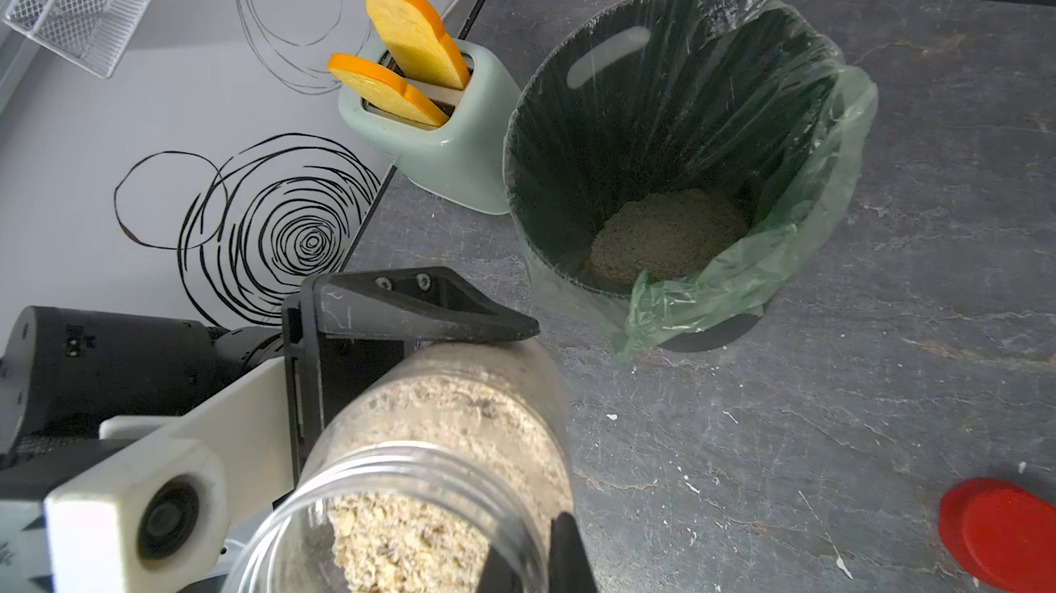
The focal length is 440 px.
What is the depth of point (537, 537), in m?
0.093
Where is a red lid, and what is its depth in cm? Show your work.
Position in the image: (1006, 533)
Edges: (987, 583), (1034, 496)
Size in pixels = sqrt((1034 - 987)^2 + (583 - 496)^2) = 99 px
Real size ≈ 6.6 cm
Distance = focal length * real size / size in pixels = 440 * 6.6 / 99 = 29.3 cm
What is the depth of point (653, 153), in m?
0.402
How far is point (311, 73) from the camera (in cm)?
62.5
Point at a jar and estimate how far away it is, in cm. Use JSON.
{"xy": [452, 434], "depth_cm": 10.7}
